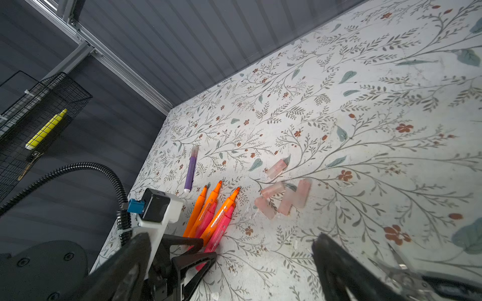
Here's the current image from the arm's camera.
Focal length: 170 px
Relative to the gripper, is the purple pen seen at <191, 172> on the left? Yes.
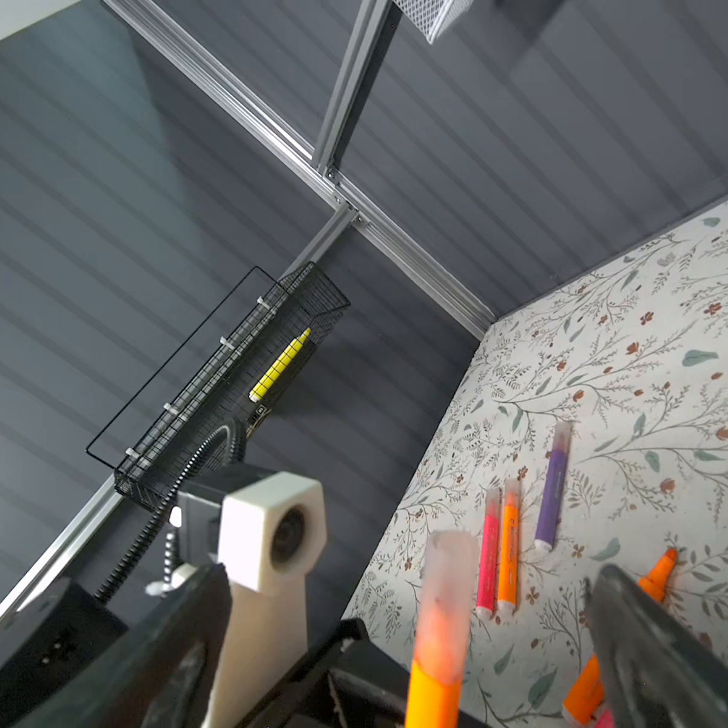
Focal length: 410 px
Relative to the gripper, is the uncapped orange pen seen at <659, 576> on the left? No.
